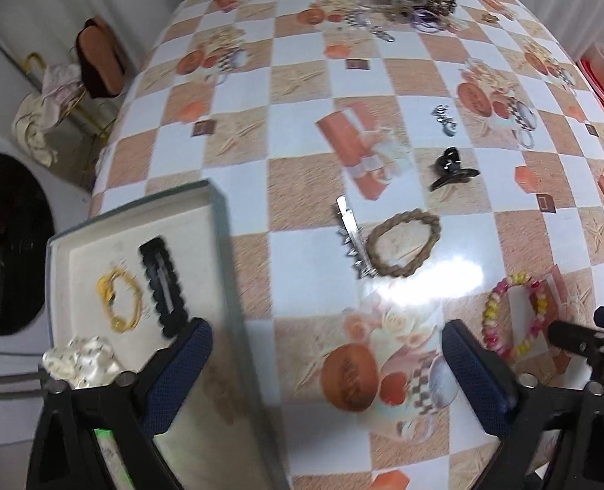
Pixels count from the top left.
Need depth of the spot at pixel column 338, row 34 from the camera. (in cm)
27.5cm.
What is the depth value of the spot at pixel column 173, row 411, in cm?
7.4cm.
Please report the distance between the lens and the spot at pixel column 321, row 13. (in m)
0.295m.
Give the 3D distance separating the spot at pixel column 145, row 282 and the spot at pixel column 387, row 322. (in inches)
7.8in.
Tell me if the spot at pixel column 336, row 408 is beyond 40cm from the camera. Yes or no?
No.
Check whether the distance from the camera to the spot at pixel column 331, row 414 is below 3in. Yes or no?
No.
